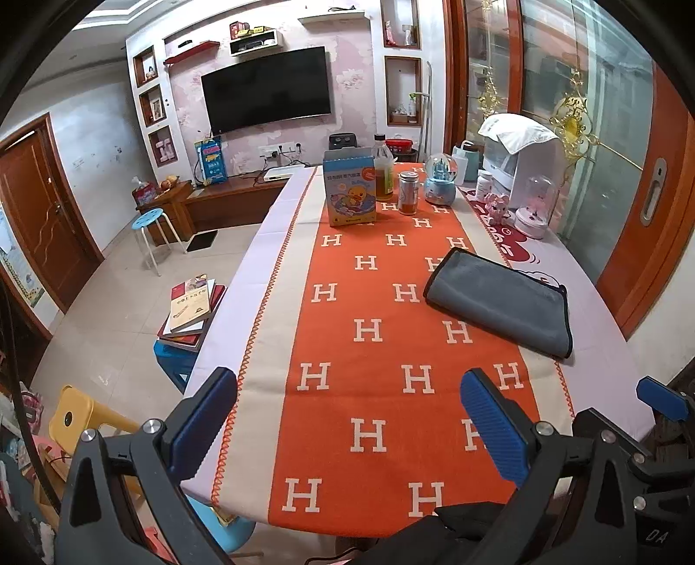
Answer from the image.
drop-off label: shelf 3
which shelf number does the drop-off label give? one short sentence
The label gives shelf 3.
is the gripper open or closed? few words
Open, fingers spread apart
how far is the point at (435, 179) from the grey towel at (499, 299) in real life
Roughly 17 inches
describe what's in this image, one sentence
A wrist-camera view of a living room with a long table covered by an orange runner with white H letters, holding a grey cloth item, a box, bottles and jars, with a wall-mounted TV behind it.
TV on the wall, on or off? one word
Off
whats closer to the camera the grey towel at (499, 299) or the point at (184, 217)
The grey towel at (499, 299)
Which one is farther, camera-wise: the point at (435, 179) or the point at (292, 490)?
The point at (435, 179)
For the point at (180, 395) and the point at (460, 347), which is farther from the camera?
The point at (180, 395)
